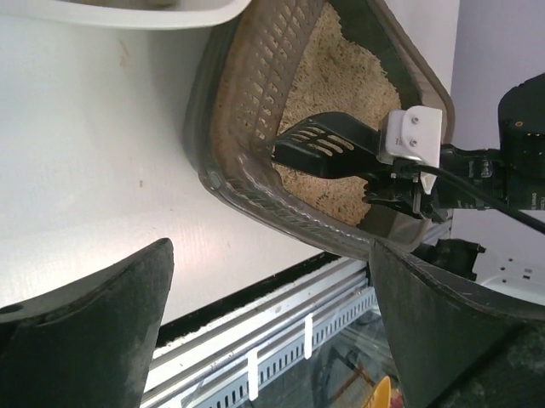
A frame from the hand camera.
1. Where does the black slotted scoop at pixel <329, 144> sit laterally compared with the fingertips? In m, please. Round it.
right 0.06
2. Could you tell me how far to the left or right the beige litter at pixel <339, 76> is from the fingers? In m, please. Round it.
right 0.08
